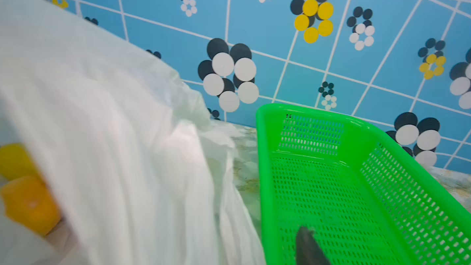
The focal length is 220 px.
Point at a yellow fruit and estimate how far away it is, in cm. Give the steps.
Location: (27, 196)
Edges: (15, 179), (44, 235)
Size in the image = sqrt((44 - 15)^2 + (235 - 179)^2) = 63 px
Real size: about 6.4 cm
Distance from the camera = focal length * real size / size in the image = 220 * 6.4 / 63 = 22.3 cm
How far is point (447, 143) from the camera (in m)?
0.565
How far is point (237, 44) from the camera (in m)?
0.528
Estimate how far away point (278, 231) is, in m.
0.209
